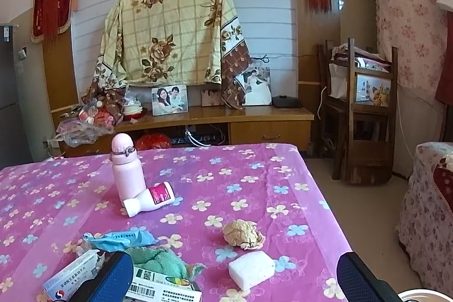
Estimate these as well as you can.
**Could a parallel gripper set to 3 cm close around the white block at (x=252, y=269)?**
No.

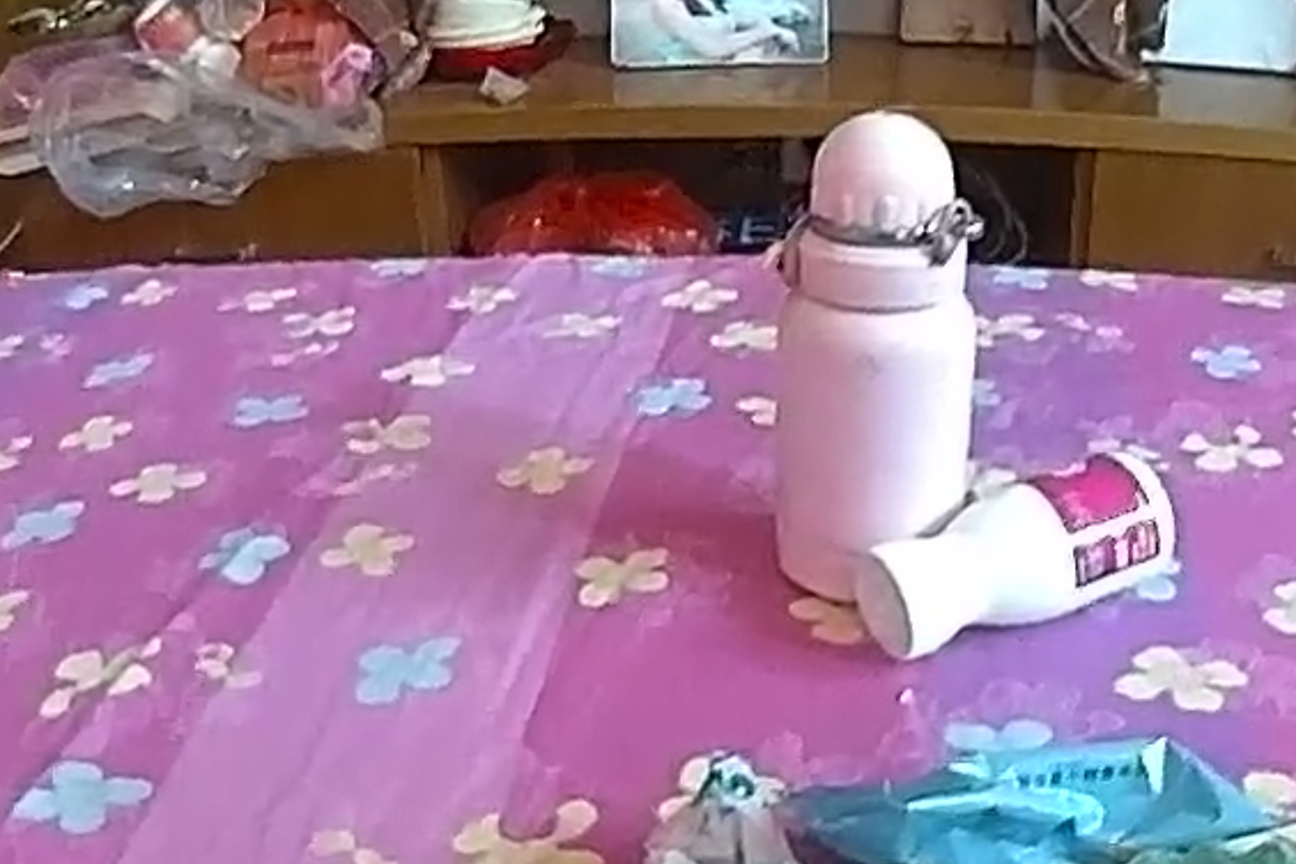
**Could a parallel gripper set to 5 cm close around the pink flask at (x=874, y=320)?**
No.

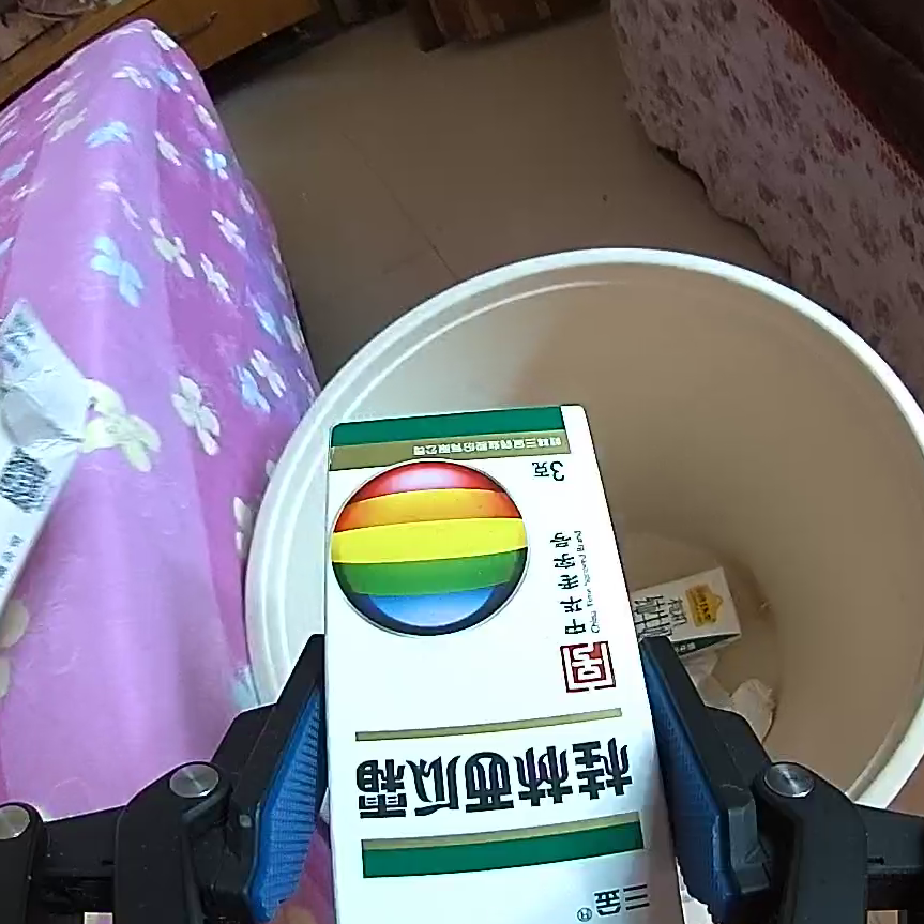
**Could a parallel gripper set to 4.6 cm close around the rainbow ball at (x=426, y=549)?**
Yes.

